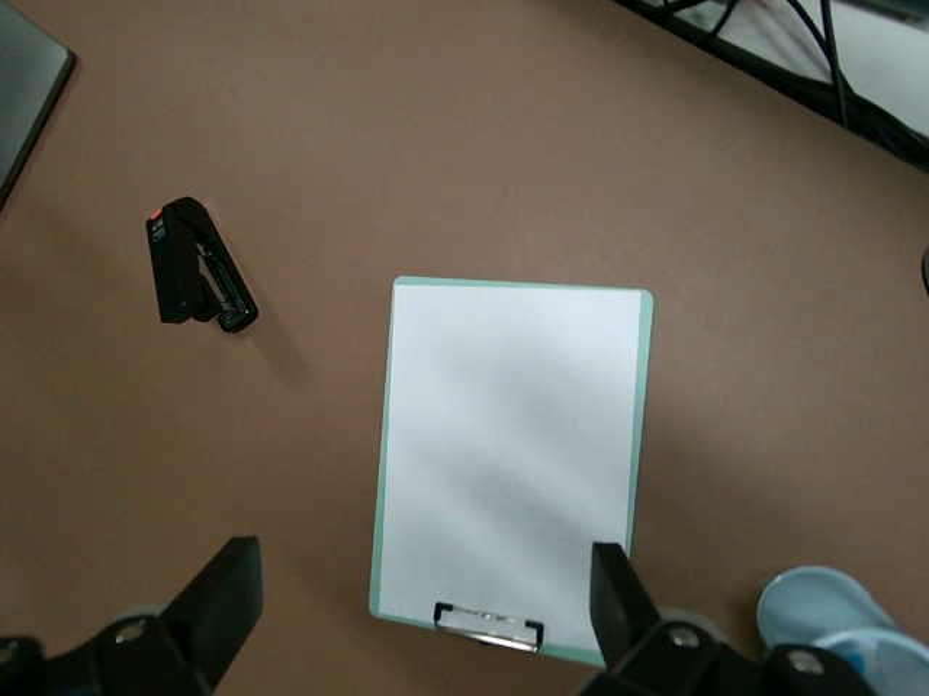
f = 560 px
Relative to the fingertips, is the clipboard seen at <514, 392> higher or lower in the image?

higher

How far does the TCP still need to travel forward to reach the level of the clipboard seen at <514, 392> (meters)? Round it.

about 0.31 meters

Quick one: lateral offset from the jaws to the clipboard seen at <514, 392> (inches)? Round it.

right by 2 inches

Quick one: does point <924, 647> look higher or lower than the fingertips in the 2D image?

lower

